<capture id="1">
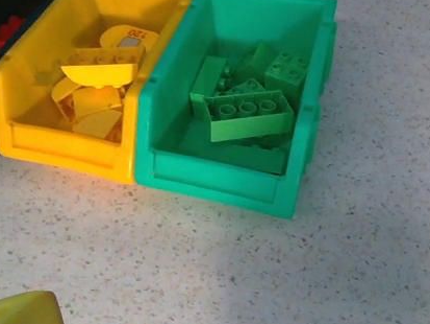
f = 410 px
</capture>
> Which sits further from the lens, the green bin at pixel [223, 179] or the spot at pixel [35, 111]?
Of the spot at pixel [35, 111] and the green bin at pixel [223, 179], the camera is farther from the spot at pixel [35, 111].
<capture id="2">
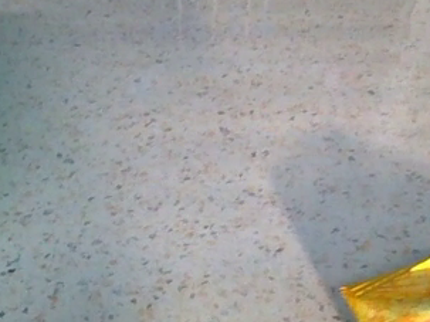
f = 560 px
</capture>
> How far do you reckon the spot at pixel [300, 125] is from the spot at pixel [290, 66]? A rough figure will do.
The straight-line distance between the spot at pixel [300, 125] and the spot at pixel [290, 66] is 7 centimeters.
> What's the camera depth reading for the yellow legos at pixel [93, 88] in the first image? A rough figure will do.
The yellow legos at pixel [93, 88] in the first image appears at a camera distance of 36 centimeters.
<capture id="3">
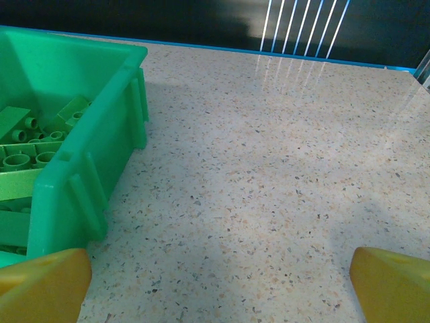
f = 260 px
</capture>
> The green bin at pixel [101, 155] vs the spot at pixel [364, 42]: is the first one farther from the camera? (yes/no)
no
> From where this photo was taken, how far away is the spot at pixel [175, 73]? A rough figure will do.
The estimated depth of the spot at pixel [175, 73] from the camera is 34 centimeters.
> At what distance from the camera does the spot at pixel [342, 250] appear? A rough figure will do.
Measured from the camera, the spot at pixel [342, 250] is 19 centimeters away.
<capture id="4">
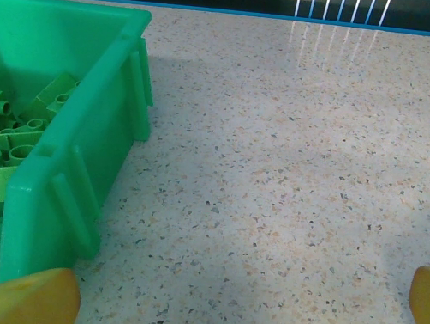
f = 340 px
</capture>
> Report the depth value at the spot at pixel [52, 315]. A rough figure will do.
The depth of the spot at pixel [52, 315] is 8 centimeters.
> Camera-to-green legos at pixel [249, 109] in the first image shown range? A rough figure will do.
The estimated depth of the green legos at pixel [249, 109] in the first image shown from the camera is 32 centimeters.
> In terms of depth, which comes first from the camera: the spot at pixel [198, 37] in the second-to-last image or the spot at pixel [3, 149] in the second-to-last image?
Between the spot at pixel [198, 37] in the second-to-last image and the spot at pixel [3, 149] in the second-to-last image, the one closer to the camera is the spot at pixel [3, 149] in the second-to-last image.
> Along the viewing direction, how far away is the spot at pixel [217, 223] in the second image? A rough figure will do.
The spot at pixel [217, 223] in the second image lies at roughly 26 centimeters from the camera.
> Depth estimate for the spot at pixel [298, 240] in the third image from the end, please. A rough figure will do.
Measured from the camera, the spot at pixel [298, 240] in the third image from the end is 25 centimeters away.
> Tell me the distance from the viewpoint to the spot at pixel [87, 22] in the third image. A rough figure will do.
The image puts the spot at pixel [87, 22] in the third image at a depth of 41 centimeters.
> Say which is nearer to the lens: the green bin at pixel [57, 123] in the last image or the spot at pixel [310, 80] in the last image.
Comparing how far the green bin at pixel [57, 123] in the last image and the spot at pixel [310, 80] in the last image are from the camera, the nearer is the green bin at pixel [57, 123] in the last image.
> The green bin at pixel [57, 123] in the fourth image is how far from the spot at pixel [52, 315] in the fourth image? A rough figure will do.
From the spot at pixel [52, 315] in the fourth image to the green bin at pixel [57, 123] in the fourth image it is 8 centimeters.
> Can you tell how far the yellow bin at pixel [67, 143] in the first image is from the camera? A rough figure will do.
Along the camera's viewing axis, the yellow bin at pixel [67, 143] in the first image is 32 centimeters out.
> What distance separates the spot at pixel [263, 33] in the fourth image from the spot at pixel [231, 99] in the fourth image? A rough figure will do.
The spot at pixel [263, 33] in the fourth image and the spot at pixel [231, 99] in the fourth image sit about 13 centimeters from each other.
